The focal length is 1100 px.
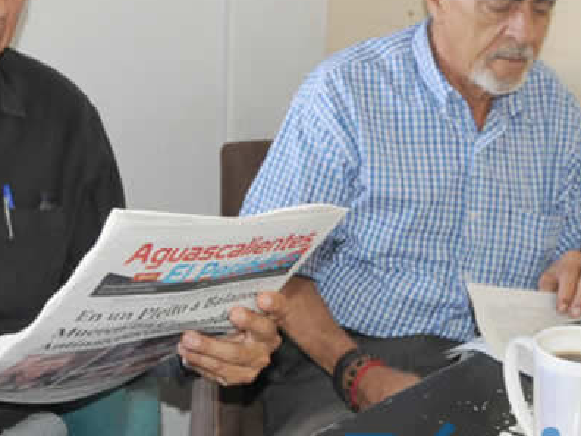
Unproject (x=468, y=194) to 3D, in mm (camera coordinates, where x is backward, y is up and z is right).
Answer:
(-2020, 43, 327)

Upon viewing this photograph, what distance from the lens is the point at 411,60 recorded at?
2058 mm

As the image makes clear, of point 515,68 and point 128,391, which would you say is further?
point 515,68

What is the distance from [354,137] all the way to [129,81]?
0.62 metres

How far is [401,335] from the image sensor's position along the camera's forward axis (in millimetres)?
1996

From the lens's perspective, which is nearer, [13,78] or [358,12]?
[13,78]

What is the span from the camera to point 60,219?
5.55 feet

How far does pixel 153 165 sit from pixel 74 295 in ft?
4.39

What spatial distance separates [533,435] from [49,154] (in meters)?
0.87

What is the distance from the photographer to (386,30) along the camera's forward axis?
8.87 feet

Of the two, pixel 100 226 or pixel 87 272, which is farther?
pixel 100 226

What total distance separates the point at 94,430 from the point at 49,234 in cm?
31

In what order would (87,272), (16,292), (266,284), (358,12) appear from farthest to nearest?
1. (358,12)
2. (16,292)
3. (266,284)
4. (87,272)

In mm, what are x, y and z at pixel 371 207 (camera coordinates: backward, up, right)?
(-1984, 19, 147)

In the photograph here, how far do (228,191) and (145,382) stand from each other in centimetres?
74

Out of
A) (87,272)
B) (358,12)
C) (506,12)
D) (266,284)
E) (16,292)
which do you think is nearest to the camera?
(87,272)

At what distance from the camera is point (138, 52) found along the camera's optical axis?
2350 millimetres

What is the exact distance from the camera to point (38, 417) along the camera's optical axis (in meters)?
1.64

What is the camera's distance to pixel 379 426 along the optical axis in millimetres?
1316

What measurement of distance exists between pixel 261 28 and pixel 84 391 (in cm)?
136

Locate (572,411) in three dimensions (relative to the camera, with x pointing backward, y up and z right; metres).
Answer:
(-1.12, -0.19, 0.28)

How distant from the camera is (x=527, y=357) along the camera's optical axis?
1.46 m

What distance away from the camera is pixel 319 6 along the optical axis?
9.10ft
